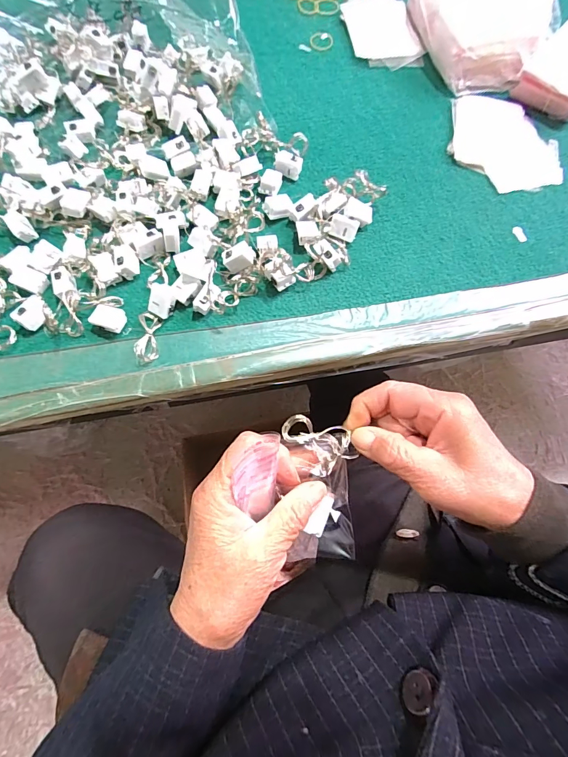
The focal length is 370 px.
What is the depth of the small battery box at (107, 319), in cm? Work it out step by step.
Edges: (93, 310), (126, 324)
Real size ≈ 3.2 cm
Size in the image = sqrt((126 - 93)^2 + (324 - 310)^2) = 36 px
Depth = focal length * real size / size in the image = 370 * 3.2 / 36 = 32.9 cm
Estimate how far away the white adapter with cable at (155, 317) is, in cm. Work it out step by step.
Edges: (167, 283), (141, 362)
Real size ≈ 7.3 cm
Size in the image = sqrt((167 - 141)^2 + (362 - 283)^2) = 83 px
Depth = focal length * real size / size in the image = 370 * 7.3 / 83 = 32.5 cm
